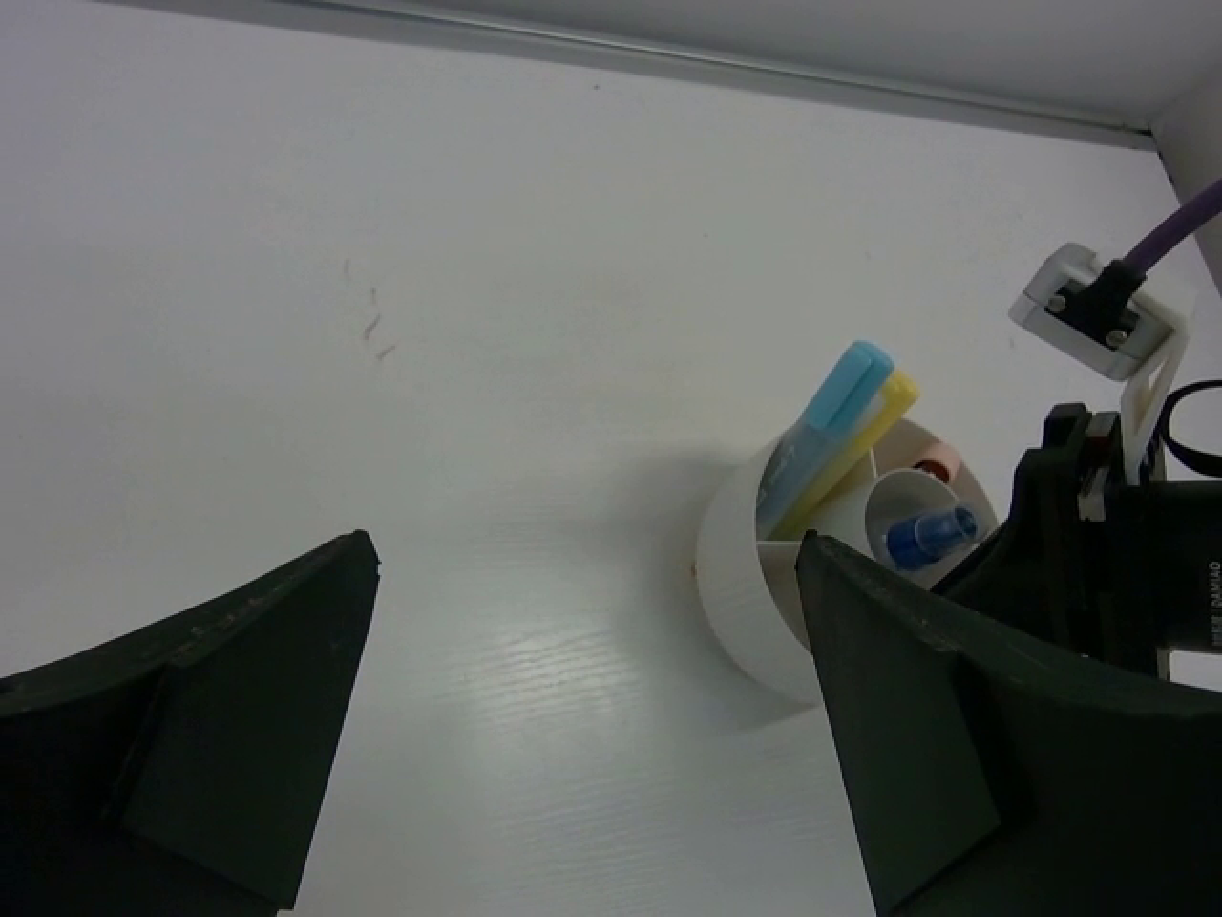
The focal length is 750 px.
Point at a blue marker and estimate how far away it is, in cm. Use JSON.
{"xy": [846, 392], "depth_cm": 34.2}
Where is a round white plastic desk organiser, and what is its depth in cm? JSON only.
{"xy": [745, 574], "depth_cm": 35.4}
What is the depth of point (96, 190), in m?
0.40
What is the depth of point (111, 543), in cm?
34.7
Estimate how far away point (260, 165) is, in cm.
43.5
